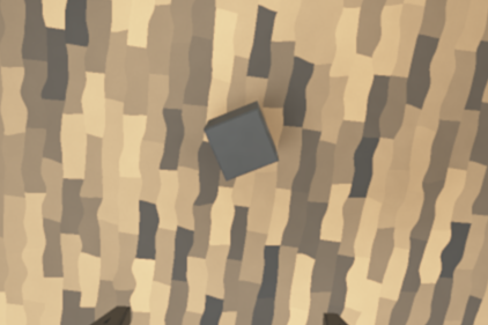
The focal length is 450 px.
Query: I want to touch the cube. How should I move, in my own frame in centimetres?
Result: 0.5 right, then 6.1 up, then 2.9 forward
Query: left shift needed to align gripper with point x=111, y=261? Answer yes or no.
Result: Yes.
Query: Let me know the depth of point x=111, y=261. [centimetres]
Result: 21.9
